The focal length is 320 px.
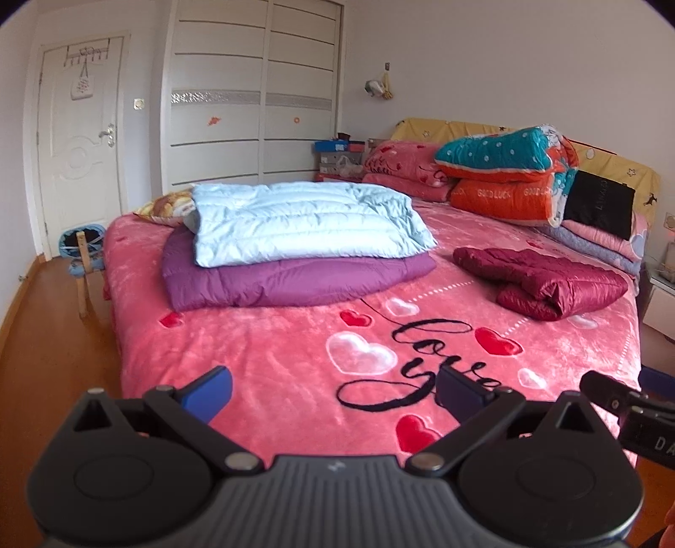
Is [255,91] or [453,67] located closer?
[453,67]

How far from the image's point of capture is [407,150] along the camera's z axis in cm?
167.6

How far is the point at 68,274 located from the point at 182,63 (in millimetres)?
1619

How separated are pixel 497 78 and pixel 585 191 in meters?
0.984

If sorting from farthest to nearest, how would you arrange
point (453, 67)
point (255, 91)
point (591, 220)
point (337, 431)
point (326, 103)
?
point (326, 103)
point (255, 91)
point (453, 67)
point (591, 220)
point (337, 431)

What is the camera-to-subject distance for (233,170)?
2.172 metres

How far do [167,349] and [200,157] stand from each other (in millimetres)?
2054

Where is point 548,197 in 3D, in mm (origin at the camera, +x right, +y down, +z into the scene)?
(885, -419, 1073)

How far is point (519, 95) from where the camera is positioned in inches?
55.05

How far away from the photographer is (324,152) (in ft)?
8.217

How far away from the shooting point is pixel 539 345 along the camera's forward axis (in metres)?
0.436

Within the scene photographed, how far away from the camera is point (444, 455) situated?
0.062 metres

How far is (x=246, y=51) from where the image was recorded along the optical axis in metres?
1.756

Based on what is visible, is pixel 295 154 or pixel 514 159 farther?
pixel 295 154

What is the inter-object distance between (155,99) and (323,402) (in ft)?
7.703

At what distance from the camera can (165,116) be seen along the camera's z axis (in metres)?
1.640

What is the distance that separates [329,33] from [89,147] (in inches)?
86.52

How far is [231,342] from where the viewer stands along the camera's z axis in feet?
1.327

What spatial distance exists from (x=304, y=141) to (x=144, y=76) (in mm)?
1501

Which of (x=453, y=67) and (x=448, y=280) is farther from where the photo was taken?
(x=453, y=67)

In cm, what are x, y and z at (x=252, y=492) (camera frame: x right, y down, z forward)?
(-1.6, 3.7, 4.9)

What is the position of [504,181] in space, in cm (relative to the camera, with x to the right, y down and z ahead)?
(74.4, -51.6, 121.3)

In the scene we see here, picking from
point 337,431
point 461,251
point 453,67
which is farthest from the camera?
point 453,67
